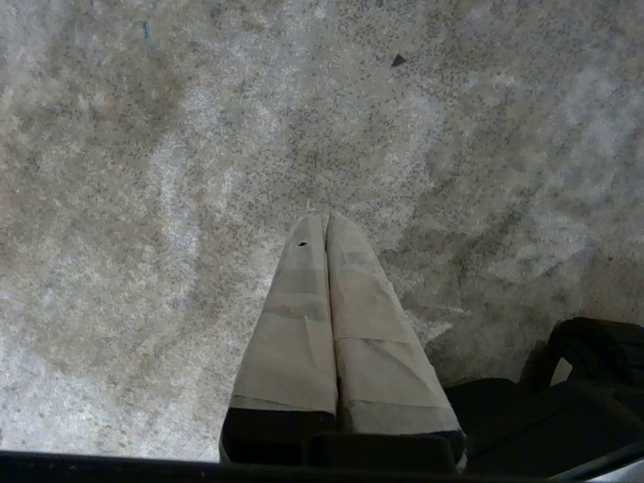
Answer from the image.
Measured from the camera, the closer of the surface at <139, 400> and the surface at <162, 21> is the surface at <162, 21>.
The picture puts the surface at <643, 117> at a depth of 46.4 cm.
Measured from the camera, the surface at <385, 31> is 42.8 cm away.
